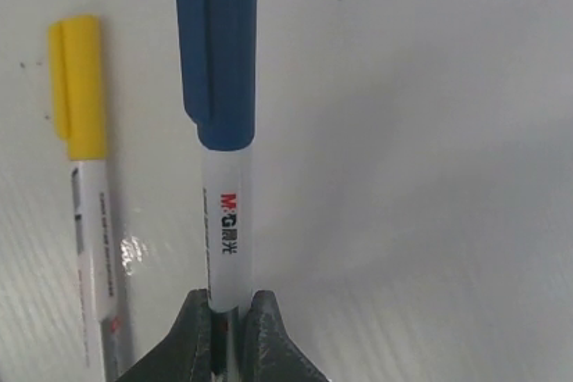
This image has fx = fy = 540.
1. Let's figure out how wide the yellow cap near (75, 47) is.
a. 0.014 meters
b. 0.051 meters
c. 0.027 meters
a
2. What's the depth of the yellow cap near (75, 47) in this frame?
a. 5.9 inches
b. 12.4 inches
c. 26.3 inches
a
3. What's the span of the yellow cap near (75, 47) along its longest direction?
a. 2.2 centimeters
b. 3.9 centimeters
b
